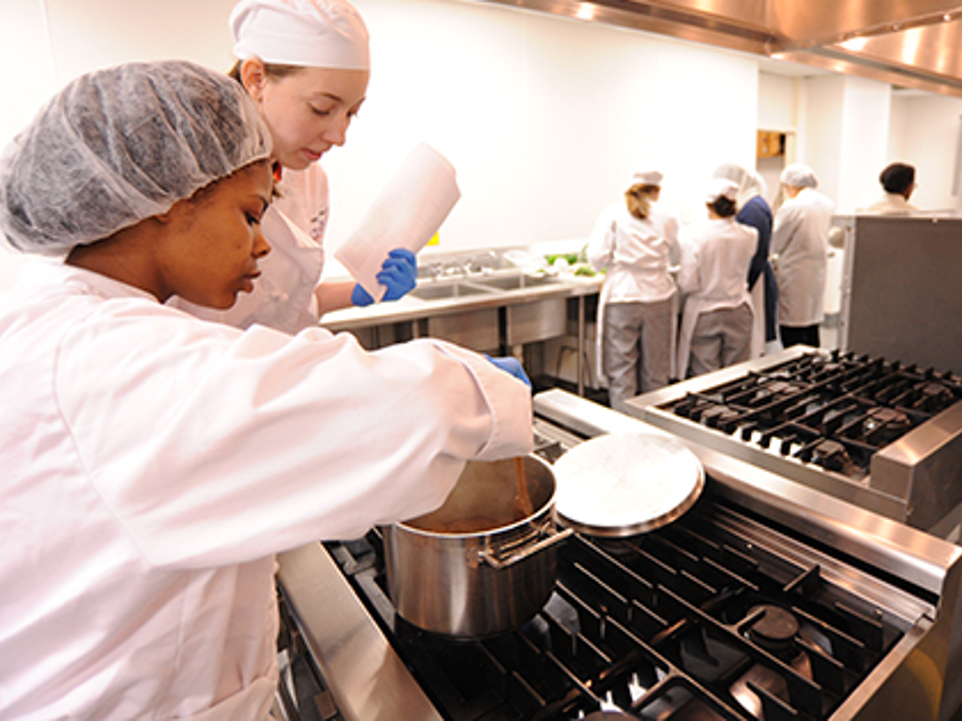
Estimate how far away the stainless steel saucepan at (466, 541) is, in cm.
71.9
